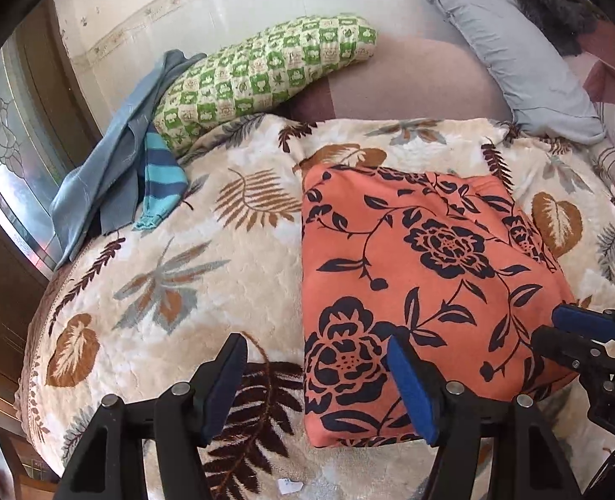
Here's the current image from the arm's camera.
cream blanket in frame	Yes.
distance camera to the plain grey-blue cloth near (110, 158)	0.367 m.
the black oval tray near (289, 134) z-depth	No black oval tray in this image.
closer one (point (165, 405), point (443, 348))	Point (165, 405).
